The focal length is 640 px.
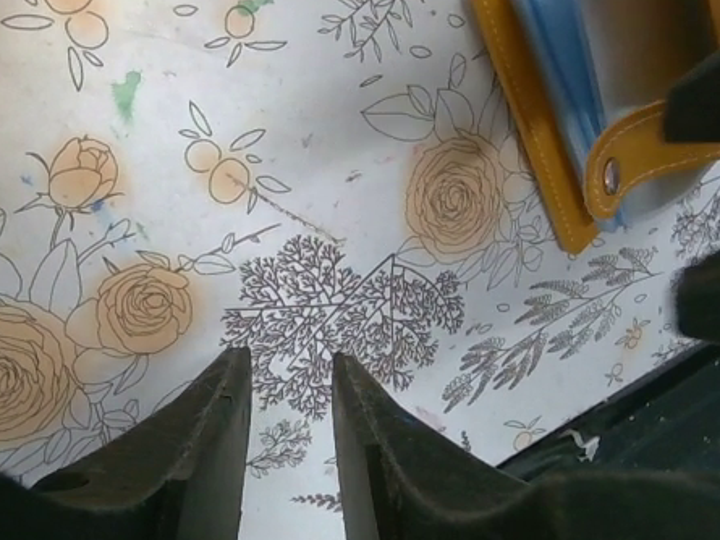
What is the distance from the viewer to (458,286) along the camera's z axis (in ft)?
0.728

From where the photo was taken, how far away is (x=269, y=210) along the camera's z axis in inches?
7.21

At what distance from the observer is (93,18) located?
0.151 metres

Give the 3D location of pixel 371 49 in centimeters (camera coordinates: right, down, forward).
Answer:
(0.3, -6.4, 18.8)

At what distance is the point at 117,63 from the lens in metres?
0.155

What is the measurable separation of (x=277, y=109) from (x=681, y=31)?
0.134 meters

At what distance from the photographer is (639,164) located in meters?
0.230

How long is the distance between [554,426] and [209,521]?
20.3 cm

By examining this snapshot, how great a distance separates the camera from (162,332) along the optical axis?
17.5 cm

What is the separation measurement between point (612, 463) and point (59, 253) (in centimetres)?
24.5

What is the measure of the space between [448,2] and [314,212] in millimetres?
76

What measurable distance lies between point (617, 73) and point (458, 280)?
0.266 feet

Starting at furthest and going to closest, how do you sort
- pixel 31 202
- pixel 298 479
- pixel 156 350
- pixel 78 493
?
1. pixel 298 479
2. pixel 156 350
3. pixel 31 202
4. pixel 78 493

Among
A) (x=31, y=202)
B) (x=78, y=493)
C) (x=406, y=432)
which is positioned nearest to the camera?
(x=78, y=493)

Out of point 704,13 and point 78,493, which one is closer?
point 78,493

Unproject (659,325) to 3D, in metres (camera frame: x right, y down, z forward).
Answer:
(0.125, 0.024, 0.277)

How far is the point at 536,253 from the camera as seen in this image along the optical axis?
0.773ft

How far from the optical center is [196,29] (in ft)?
0.536

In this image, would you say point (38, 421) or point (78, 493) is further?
point (38, 421)

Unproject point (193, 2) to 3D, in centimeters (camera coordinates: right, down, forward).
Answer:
(-4.3, -6.9, 16.2)

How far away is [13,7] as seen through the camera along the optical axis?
142 mm

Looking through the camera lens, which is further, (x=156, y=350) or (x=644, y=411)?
(x=644, y=411)

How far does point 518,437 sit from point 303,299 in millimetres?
113
